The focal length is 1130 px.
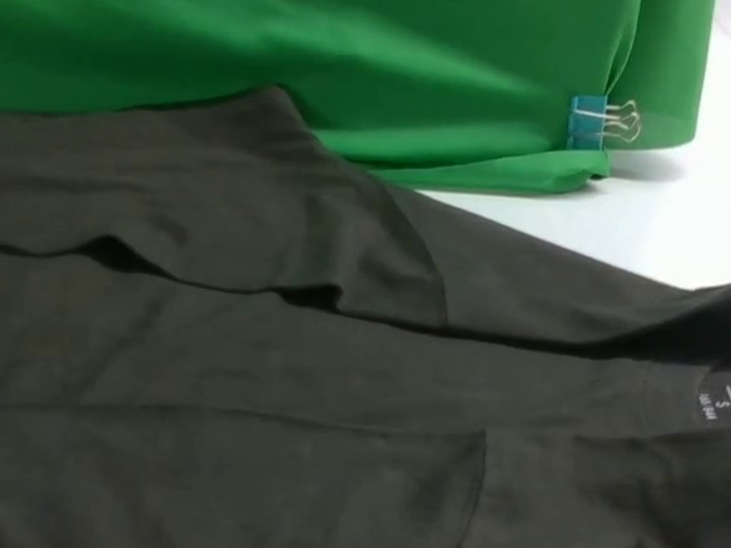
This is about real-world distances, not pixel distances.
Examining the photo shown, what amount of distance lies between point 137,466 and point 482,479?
0.12 metres

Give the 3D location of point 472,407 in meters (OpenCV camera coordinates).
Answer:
(0.043, 0.054, 0.457)

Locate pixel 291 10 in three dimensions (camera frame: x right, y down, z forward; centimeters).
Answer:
(-4.3, -15.0, 65.8)

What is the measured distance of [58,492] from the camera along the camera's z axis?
1.248 feet

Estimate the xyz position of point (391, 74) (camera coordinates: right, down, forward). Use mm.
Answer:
(14, -114, 661)

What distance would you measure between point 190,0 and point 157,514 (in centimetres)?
36.6

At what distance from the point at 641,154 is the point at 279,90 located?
0.786 feet

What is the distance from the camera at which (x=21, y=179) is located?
604 mm

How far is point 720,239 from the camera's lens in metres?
0.63

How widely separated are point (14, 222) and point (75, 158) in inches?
3.52

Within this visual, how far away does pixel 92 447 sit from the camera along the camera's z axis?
15.88 inches

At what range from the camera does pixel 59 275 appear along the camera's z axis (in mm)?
519

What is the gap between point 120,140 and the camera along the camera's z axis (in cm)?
66.3

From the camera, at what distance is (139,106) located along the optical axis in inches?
26.89

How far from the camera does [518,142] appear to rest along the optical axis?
2.214 feet

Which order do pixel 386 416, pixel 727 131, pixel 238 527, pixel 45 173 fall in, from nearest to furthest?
pixel 238 527 < pixel 386 416 < pixel 45 173 < pixel 727 131

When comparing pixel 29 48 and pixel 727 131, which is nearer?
pixel 29 48

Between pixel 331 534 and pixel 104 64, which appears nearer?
pixel 331 534

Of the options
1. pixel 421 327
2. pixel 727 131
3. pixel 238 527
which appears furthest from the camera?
pixel 727 131

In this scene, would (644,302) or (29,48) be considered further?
(29,48)

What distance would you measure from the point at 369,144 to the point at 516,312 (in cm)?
18.6

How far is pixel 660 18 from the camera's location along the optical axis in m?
0.66

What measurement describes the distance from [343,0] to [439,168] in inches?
4.31
